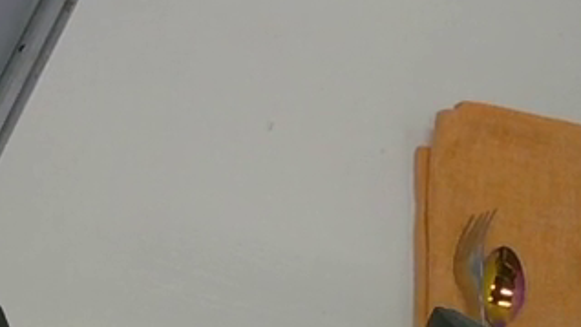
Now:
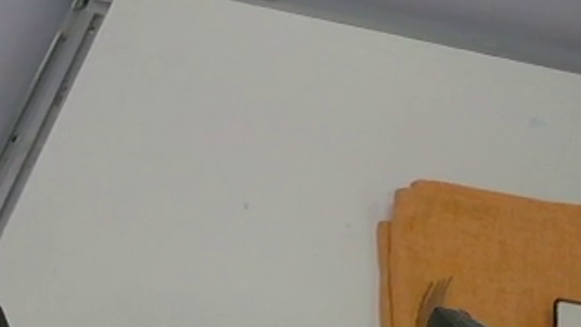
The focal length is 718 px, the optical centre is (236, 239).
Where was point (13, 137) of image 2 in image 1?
[20, 47]
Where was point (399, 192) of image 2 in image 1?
[441, 115]
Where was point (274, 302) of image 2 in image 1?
[299, 232]
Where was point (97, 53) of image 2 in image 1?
out of view
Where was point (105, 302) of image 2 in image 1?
[113, 226]
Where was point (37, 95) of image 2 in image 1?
[46, 1]
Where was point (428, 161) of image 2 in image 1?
[474, 83]
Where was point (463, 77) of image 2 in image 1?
out of view
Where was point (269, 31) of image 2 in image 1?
out of view
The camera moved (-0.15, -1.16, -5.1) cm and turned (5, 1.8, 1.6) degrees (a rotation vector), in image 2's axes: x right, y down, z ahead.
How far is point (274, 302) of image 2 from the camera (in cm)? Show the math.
In image 1: (299, 232)
Lens distortion: small
Without the rotation = (299, 232) rotated by (-5, -1.8, -1.6) degrees = (277, 293)
Shift in y = 293 - 302 = -9 px, too small to triangulate
Estimated depth ~ 58.4 cm
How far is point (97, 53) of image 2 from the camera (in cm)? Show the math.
In image 1: out of view, so can't triangulate
Estimated depth ~ 71.0 cm
